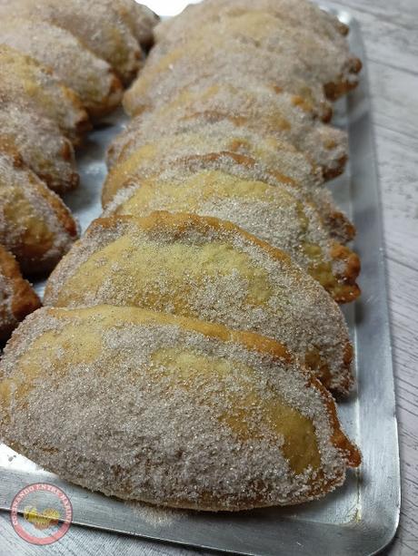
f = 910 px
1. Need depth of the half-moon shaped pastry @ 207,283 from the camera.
36.2 centimetres
